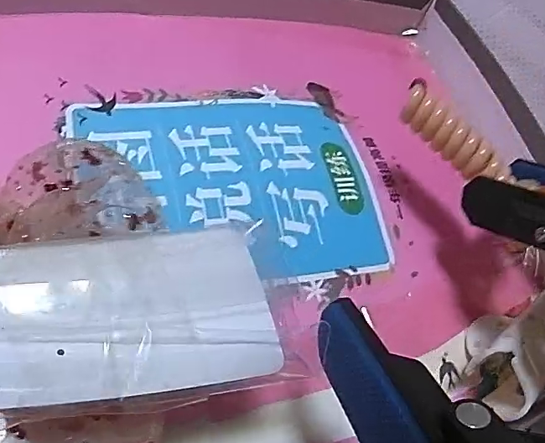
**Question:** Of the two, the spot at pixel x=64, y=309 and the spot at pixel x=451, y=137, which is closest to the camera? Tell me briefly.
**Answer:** I'd say the spot at pixel x=64, y=309.

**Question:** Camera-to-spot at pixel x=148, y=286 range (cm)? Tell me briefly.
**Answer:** Around 11.0 centimetres.

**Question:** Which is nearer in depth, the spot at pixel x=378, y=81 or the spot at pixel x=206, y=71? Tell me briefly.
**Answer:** Looks like the spot at pixel x=206, y=71.

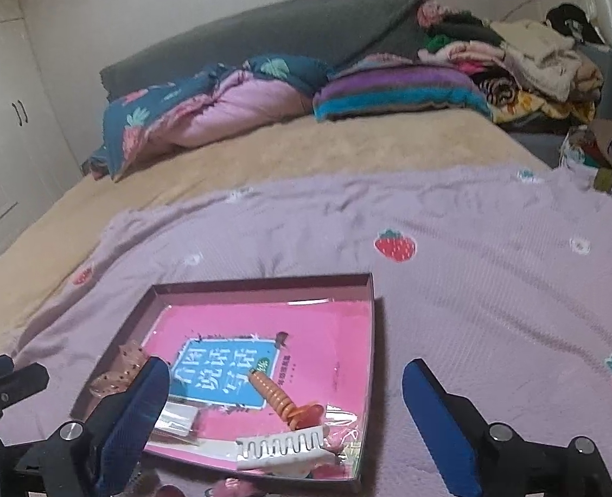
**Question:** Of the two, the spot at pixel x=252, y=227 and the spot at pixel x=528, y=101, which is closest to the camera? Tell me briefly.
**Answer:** I'd say the spot at pixel x=252, y=227.

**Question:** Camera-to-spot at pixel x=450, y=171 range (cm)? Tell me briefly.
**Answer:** Around 60.7 centimetres.

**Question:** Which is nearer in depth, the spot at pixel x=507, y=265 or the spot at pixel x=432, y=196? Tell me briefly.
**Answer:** Looks like the spot at pixel x=507, y=265.

